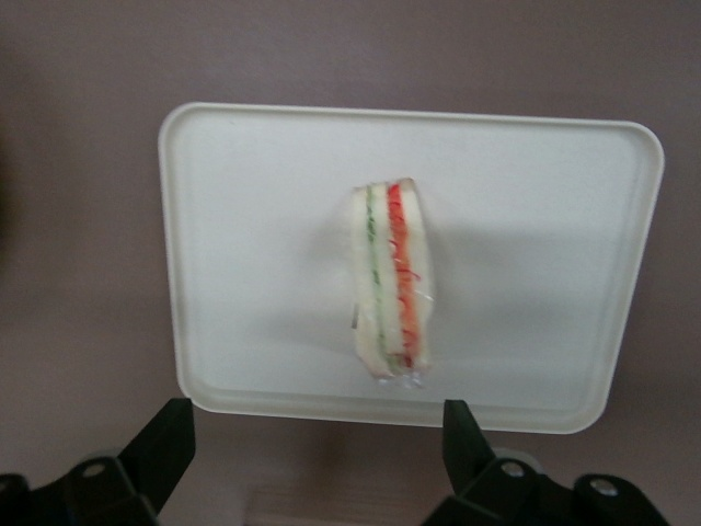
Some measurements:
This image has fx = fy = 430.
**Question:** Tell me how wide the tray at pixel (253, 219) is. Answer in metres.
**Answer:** 0.269 metres.

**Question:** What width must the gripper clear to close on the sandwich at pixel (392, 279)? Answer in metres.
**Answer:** 0.060 metres.

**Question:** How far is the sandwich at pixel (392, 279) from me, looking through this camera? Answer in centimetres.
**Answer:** 31.4 centimetres.

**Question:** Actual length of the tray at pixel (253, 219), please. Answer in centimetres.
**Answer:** 38.8 centimetres.

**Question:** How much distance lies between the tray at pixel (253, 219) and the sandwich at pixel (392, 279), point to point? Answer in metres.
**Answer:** 0.125 metres.

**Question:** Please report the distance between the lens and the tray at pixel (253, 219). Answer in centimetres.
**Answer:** 34.6 centimetres.

